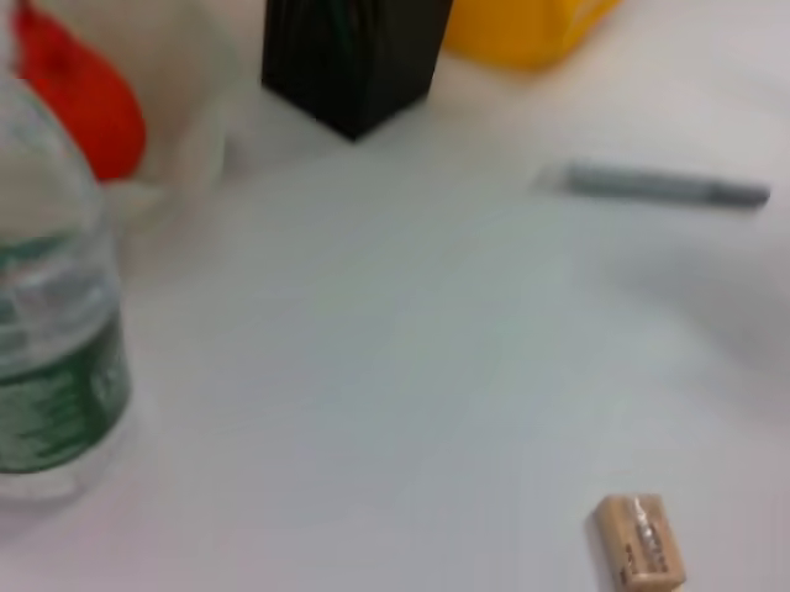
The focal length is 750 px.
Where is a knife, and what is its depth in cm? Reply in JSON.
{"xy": [667, 184], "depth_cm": 41.4}
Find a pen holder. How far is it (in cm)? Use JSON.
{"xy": [352, 56], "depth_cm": 37.6}
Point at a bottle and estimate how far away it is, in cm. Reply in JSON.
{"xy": [51, 358], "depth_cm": 19.3}
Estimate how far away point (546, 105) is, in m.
0.47
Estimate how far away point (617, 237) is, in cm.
39.5
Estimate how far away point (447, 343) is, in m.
0.33
